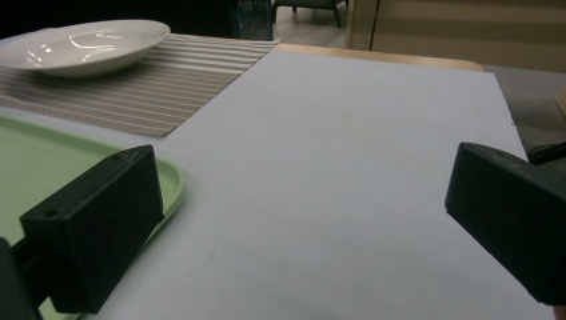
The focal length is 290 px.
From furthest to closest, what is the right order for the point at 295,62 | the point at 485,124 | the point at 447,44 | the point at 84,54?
1. the point at 447,44
2. the point at 84,54
3. the point at 295,62
4. the point at 485,124

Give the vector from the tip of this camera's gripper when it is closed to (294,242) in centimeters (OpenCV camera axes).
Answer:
(-0.2, 4.1, 5.7)

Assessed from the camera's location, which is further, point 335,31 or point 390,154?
point 335,31

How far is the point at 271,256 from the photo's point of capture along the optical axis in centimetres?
16.2

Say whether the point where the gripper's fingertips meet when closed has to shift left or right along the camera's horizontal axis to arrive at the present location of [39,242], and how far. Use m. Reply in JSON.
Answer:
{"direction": "left", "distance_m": 0.057}

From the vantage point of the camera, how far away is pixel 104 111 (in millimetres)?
303

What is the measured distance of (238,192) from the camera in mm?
202

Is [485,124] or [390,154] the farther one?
[485,124]

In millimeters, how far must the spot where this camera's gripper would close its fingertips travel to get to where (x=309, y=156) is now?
120

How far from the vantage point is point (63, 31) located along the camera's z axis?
442mm

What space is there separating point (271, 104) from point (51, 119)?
22.6cm

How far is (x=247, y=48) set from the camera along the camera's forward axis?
44.7 cm

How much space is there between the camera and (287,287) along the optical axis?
14.7cm

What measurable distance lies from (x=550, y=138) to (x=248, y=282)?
1806 millimetres

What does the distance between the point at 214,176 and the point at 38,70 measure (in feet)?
0.851

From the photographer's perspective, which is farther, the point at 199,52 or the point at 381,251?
the point at 199,52

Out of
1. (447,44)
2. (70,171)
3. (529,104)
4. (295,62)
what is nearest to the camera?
(70,171)

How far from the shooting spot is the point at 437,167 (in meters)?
0.214

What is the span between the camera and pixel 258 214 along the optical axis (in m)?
0.187

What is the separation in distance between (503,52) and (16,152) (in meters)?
1.633

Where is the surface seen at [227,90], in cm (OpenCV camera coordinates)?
(-6.3, -8.0, 33.4)

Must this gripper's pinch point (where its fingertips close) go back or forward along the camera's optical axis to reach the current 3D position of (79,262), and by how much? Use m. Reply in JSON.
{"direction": "back", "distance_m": 0.054}

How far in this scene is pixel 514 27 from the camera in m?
1.203

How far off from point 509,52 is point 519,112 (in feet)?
1.631

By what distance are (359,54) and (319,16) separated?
3384mm

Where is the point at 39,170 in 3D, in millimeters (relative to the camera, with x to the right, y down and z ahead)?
(-188, 8, 223)

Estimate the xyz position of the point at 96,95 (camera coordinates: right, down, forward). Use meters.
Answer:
(-0.216, -0.075, 0.335)
